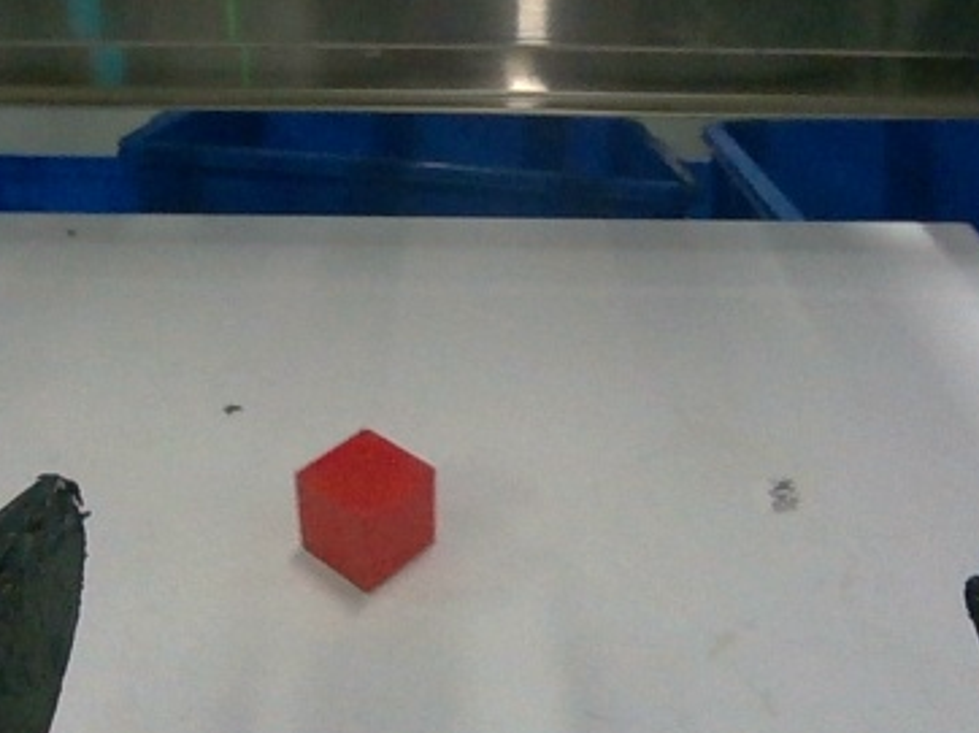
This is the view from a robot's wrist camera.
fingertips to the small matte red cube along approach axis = 20 cm
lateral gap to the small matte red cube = left 4 cm
